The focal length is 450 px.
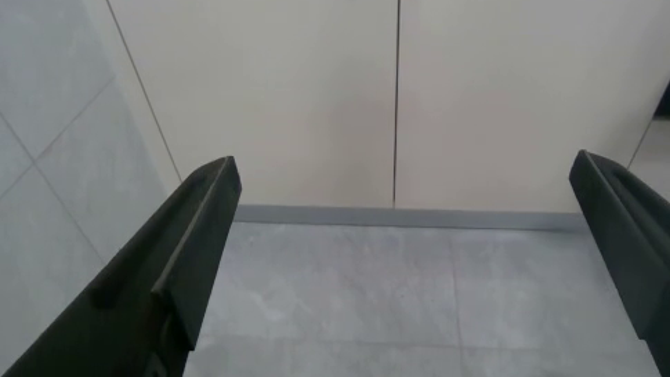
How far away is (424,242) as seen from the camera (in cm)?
98.8

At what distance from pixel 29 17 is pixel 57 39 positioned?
4.6cm

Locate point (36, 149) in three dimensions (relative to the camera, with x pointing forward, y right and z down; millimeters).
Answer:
(580, -364, -47)

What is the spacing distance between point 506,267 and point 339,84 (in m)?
0.528

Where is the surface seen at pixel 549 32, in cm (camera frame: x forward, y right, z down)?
(61.3, 30.4, -22.2)

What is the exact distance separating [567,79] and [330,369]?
628 millimetres

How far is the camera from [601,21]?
593 millimetres

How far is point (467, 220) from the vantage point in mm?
994

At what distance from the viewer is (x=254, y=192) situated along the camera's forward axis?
0.908 meters

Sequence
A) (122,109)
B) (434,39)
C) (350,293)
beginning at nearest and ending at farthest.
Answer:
(434,39)
(122,109)
(350,293)

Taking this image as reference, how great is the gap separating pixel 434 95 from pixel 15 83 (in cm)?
55.2

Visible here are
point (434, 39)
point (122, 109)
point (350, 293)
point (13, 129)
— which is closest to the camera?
point (13, 129)

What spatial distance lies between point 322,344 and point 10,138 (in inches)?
22.67

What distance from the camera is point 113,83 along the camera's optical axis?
0.734m

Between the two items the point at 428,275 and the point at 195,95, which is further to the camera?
the point at 428,275

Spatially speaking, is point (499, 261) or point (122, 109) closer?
point (122, 109)

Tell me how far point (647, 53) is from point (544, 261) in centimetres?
46.9

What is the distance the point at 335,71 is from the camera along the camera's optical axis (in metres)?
0.698

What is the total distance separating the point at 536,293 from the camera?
0.873 m

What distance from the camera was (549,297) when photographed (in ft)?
2.829

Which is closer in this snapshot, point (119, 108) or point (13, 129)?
point (13, 129)

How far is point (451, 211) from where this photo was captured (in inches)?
37.53

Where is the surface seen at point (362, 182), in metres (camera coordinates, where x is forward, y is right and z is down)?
(0.866, 0.054, -0.010)
